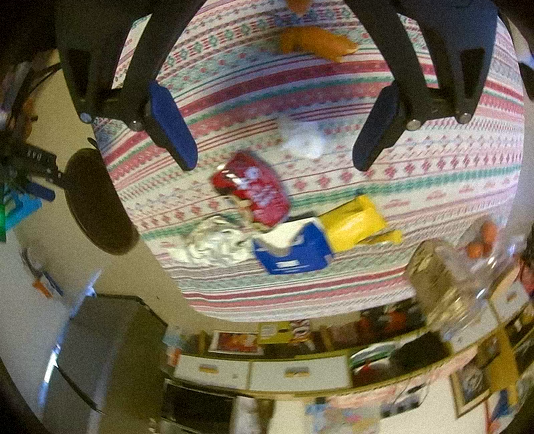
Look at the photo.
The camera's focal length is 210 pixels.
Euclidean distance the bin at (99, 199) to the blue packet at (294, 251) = 54 cm.
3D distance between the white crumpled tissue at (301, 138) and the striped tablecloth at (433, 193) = 20 cm.
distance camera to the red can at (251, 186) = 19 cm.
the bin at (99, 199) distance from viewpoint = 40 cm.
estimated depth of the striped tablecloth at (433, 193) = 22 cm.
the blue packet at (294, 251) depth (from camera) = 25 cm.
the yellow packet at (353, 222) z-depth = 24 cm.
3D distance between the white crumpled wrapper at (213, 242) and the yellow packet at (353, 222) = 17 cm.
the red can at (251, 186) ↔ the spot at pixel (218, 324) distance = 111 cm.
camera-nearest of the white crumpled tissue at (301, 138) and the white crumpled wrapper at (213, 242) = The white crumpled tissue.
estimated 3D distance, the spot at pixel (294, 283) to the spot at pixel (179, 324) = 118 cm.
